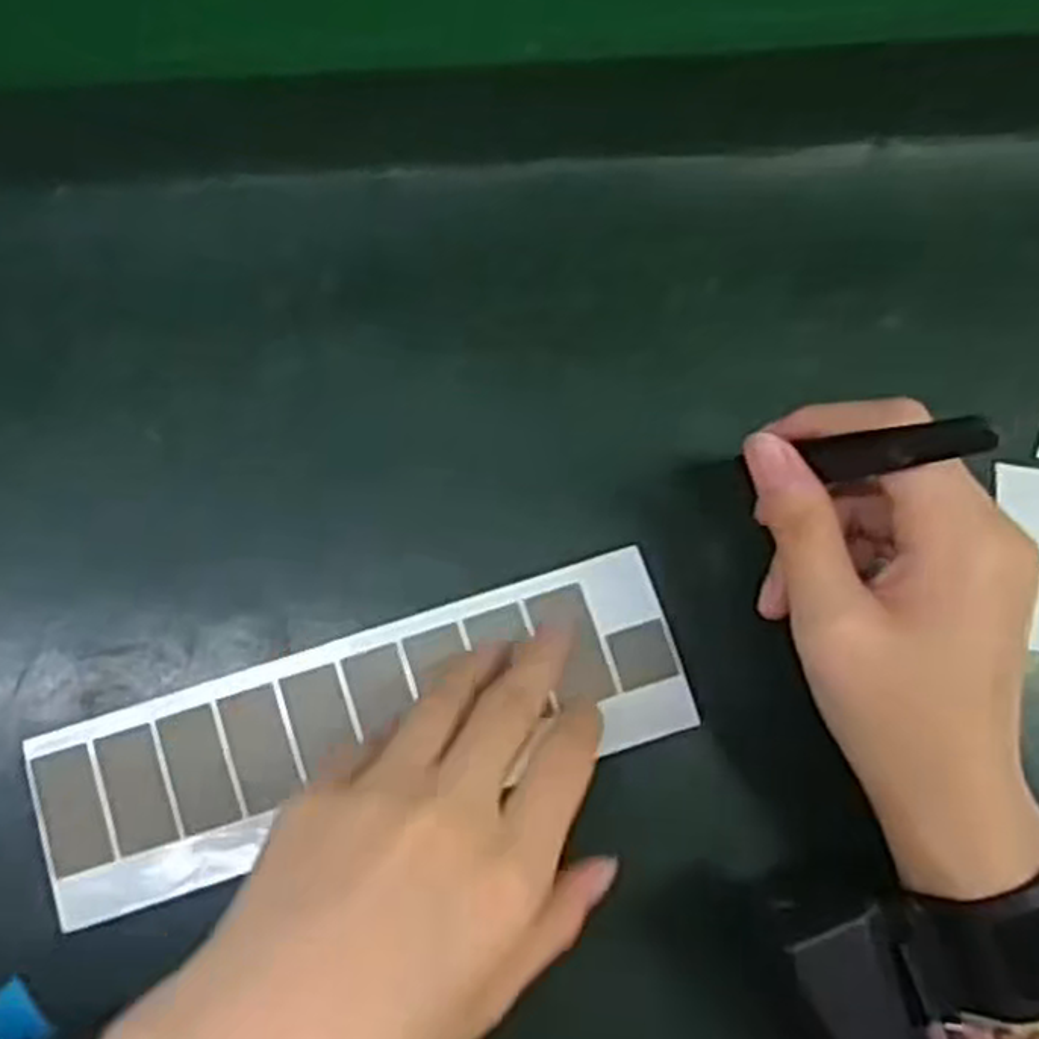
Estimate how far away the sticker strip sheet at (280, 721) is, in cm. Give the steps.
Endpoints: (39, 842), (671, 630)
Physical size ≈ 22.3 cm
Apparent size = √((671 - 39)² + (842 - 630)²) = 667 px
Focal length ≈ 1090 px
Depth = focal length × physical size / apparent size = 1090 × 22.3 / 667 = 36.4 cm
